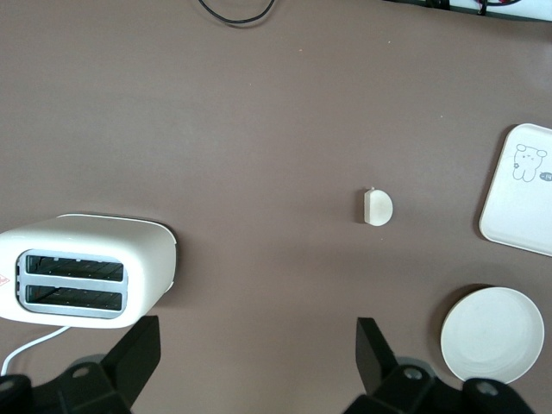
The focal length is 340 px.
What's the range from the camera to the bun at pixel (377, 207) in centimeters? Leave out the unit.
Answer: 57.4
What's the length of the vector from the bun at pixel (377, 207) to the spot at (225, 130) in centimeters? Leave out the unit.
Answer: 29.5
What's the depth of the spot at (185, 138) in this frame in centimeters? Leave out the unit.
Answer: 58.3
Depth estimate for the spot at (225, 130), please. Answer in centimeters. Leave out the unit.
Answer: 58.5
